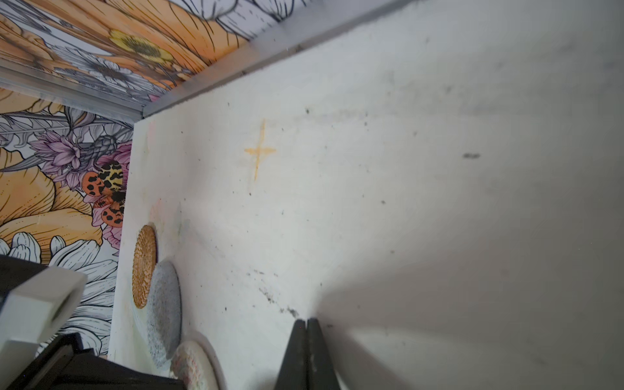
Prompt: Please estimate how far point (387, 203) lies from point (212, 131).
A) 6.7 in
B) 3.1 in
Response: A

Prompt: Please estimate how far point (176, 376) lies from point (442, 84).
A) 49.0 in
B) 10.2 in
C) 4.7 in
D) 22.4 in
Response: B

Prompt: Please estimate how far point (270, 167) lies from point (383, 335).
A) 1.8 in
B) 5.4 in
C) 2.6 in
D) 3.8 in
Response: D

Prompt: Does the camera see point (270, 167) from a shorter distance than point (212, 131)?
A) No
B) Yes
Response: B

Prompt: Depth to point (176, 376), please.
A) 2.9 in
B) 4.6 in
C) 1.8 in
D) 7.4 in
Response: D

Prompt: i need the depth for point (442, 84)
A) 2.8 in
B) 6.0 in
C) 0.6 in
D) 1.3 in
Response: A

